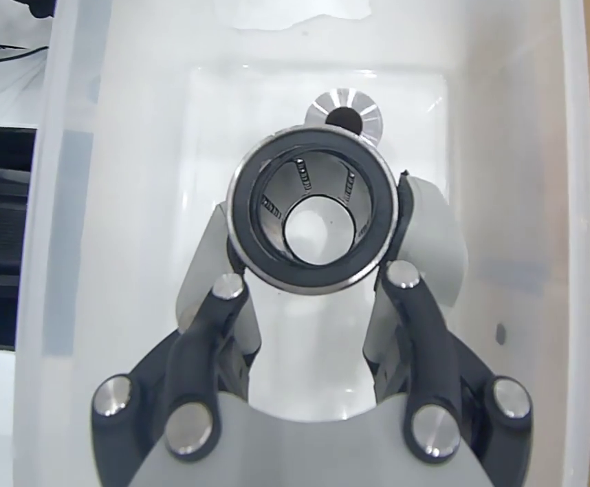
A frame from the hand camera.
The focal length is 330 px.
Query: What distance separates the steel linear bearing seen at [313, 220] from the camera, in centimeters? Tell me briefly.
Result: The distance between the lens and the steel linear bearing seen at [313, 220] is 20.6 cm.
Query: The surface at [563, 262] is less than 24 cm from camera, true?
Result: yes
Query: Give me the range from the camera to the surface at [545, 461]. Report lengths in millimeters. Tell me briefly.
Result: The surface at [545, 461] has a depth from the camera of 114 mm.
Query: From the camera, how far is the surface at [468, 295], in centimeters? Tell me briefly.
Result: Along the camera's viewing axis, the surface at [468, 295] is 18.1 cm out.
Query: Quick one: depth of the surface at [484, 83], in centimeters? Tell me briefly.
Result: The estimated depth of the surface at [484, 83] from the camera is 15.5 cm.
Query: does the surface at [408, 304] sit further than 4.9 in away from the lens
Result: no
